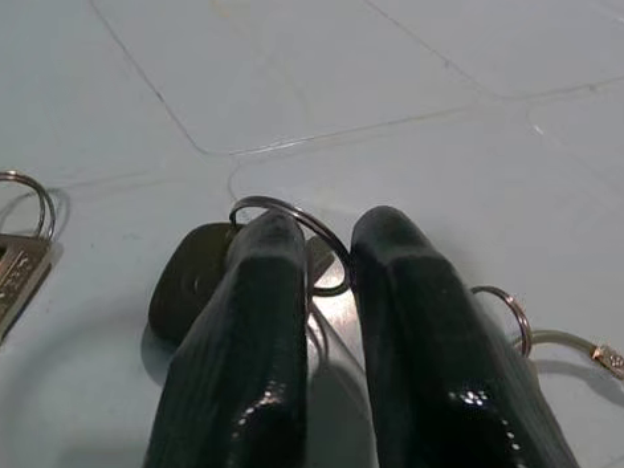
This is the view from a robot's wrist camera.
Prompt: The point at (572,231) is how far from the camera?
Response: Approximately 6.1 in

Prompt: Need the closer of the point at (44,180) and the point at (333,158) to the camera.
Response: The point at (44,180)

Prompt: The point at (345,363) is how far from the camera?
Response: Approximately 4.6 in

